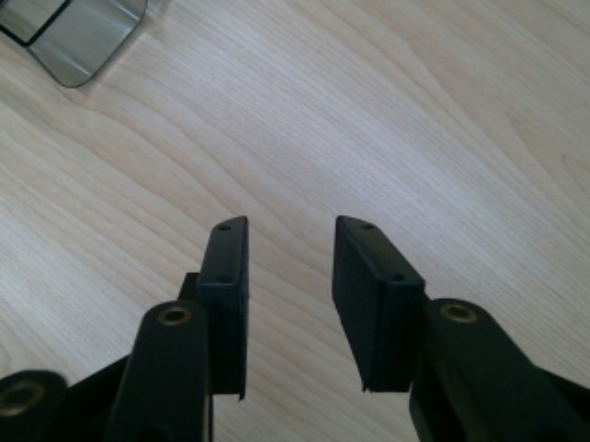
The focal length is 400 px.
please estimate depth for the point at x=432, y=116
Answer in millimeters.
205 mm
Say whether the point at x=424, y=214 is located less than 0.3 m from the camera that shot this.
yes
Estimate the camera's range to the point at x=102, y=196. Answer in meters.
0.176 m
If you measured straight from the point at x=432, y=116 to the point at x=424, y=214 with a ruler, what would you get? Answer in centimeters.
5.0 cm
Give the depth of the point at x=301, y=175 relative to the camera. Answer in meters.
0.192 m
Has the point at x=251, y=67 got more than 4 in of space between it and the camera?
yes
